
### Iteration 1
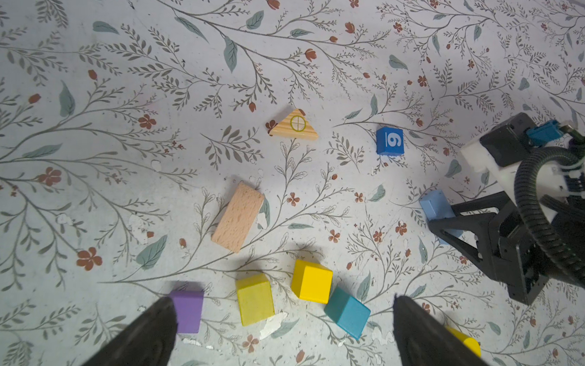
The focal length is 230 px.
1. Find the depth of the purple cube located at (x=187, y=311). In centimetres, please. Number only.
20.6

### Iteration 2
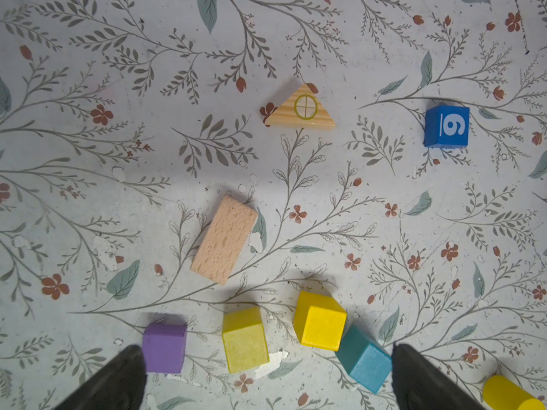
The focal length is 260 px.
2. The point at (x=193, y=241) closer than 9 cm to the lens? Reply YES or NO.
NO
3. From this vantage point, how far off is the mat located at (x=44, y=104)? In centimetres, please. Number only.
19.2

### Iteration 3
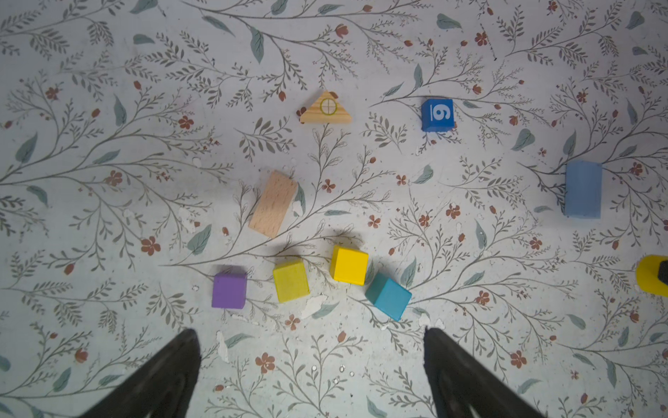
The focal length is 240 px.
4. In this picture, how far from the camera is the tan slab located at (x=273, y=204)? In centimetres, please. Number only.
24.2
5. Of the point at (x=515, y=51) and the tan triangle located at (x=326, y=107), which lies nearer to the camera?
tan triangle located at (x=326, y=107)
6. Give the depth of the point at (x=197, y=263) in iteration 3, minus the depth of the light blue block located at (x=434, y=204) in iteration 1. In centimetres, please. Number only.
-5.9

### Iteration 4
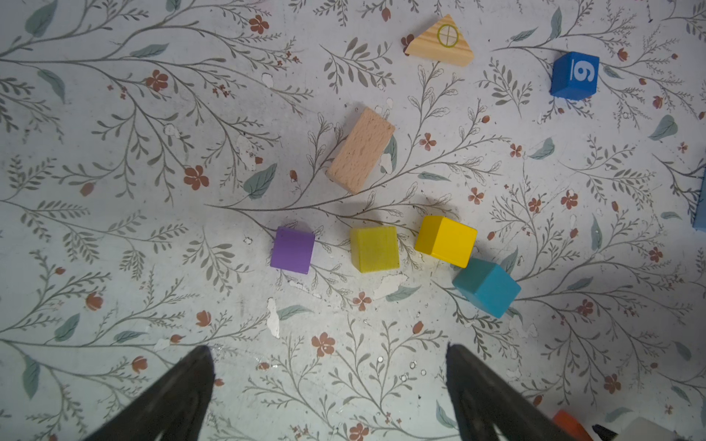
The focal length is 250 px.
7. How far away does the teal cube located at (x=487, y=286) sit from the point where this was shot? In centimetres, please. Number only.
19.2
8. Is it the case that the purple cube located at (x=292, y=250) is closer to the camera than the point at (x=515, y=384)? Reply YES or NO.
YES
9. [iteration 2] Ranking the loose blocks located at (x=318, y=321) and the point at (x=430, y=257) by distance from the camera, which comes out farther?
point at (x=430, y=257)
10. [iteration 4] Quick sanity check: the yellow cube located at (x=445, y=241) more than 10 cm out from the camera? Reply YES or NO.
YES
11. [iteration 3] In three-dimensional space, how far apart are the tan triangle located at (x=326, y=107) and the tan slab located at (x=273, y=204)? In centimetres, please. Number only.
11.2
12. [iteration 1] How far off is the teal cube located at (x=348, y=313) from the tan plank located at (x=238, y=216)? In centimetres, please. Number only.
14.1
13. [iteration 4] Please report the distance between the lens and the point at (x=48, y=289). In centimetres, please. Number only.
18.7
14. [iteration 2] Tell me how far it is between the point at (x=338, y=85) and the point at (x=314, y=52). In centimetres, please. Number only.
3.2
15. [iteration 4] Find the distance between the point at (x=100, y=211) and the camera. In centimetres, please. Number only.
19.1
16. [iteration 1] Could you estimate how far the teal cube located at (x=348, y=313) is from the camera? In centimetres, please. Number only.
23.4
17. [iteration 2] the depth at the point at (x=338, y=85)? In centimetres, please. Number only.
22.0
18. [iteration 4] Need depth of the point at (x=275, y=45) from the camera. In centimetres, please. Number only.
20.4
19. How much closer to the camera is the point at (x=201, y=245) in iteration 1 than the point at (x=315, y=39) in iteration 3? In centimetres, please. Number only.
4.4
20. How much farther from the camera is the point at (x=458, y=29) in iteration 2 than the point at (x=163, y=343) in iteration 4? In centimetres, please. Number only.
3.7
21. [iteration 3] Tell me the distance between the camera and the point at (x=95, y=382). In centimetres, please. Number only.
21.7
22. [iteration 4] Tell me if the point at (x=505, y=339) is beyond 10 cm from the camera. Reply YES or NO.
YES
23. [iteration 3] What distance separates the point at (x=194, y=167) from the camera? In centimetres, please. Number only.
24.5
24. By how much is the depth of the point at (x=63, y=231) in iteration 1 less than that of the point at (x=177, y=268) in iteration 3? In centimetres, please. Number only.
3.8
